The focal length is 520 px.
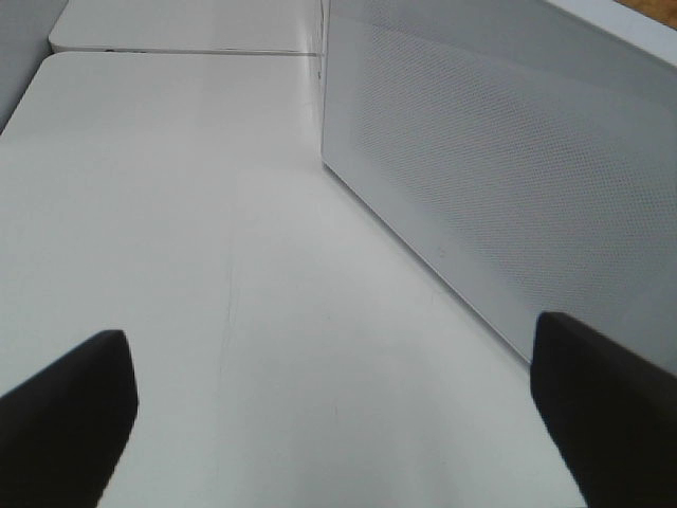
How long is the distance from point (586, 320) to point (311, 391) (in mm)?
189

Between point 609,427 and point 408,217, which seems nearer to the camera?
point 609,427

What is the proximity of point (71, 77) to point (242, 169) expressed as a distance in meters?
0.276

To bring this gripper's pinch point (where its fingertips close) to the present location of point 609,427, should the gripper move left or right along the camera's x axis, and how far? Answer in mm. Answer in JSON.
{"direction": "right", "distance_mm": 48}

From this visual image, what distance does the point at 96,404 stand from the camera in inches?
4.06

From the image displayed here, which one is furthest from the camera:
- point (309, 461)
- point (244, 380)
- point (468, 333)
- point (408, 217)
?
point (408, 217)

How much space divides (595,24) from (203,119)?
439 millimetres

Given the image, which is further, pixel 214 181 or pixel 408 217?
pixel 214 181

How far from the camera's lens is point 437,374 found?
1.272 feet

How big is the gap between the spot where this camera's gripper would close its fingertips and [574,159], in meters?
0.219

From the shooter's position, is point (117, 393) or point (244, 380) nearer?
point (117, 393)

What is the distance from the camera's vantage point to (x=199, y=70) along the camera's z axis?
658 millimetres

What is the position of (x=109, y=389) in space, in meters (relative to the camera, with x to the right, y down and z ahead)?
(-0.047, 0.033, 0.108)

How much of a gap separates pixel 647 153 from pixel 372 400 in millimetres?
233

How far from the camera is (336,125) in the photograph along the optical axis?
486mm

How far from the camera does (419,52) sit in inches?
13.95

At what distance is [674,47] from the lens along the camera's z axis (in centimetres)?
23.1

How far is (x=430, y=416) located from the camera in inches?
14.39

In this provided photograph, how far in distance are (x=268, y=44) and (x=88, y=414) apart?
671 millimetres

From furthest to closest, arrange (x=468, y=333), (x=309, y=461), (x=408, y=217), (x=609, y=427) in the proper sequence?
(x=408, y=217)
(x=468, y=333)
(x=309, y=461)
(x=609, y=427)

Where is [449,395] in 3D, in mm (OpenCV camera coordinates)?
(81, 118, 377)

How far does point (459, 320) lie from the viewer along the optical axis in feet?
1.379

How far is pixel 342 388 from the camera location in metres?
0.377

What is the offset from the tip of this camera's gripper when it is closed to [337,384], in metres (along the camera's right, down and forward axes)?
(0.001, 0.080, 0.258)

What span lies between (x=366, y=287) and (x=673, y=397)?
0.359 meters

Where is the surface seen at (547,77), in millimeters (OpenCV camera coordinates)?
(112, -81, 279)

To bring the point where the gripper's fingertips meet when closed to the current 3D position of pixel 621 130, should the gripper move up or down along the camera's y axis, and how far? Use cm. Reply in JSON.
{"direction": "up", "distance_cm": 8.0}
